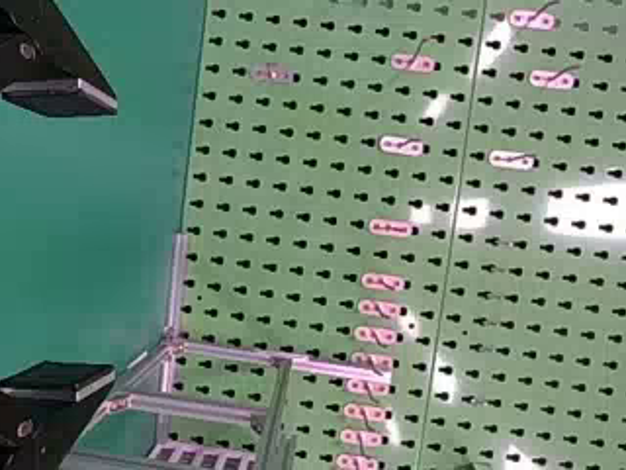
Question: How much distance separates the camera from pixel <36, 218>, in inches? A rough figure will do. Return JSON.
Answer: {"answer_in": 15}

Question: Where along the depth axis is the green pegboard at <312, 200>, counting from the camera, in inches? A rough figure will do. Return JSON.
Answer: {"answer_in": 30}

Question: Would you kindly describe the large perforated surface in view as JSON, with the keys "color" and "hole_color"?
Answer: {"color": "green", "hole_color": "black"}

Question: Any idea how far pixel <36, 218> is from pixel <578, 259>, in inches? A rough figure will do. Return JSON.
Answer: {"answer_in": 33}

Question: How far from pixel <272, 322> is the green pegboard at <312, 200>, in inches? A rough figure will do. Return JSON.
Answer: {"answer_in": 9}

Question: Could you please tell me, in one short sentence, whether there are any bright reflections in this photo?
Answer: Yes, there are bright white reflections, mostly toward the right side of the photo.

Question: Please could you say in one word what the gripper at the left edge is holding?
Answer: Nothing

